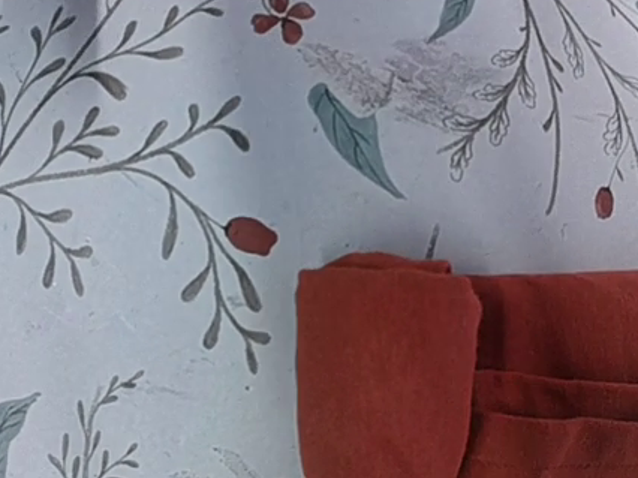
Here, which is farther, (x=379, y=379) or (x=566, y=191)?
(x=566, y=191)

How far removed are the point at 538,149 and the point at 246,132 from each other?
6.8 centimetres

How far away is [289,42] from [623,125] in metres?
0.09

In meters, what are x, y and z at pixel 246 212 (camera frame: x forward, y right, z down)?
(0.110, -0.016, -0.006)

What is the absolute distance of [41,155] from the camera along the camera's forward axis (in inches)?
4.38

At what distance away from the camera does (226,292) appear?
10.7 cm

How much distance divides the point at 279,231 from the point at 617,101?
9.4 cm

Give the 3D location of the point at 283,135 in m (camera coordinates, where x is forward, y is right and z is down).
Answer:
(0.112, -0.008, -0.023)

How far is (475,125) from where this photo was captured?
0.372 feet

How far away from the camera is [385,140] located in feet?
0.37

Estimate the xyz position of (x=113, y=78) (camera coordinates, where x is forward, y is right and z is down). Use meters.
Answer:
(0.114, -0.051, -0.039)

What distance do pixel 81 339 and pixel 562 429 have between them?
10.5 centimetres

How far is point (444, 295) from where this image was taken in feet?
0.25

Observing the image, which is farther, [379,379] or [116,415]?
[116,415]

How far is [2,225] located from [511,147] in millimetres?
124

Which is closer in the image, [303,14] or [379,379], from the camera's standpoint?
[379,379]

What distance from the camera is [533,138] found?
0.371 feet

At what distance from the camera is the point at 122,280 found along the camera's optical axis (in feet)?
0.35

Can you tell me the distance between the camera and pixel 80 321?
106 millimetres

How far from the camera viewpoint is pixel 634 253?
0.11 metres

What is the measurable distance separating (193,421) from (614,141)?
0.12 meters
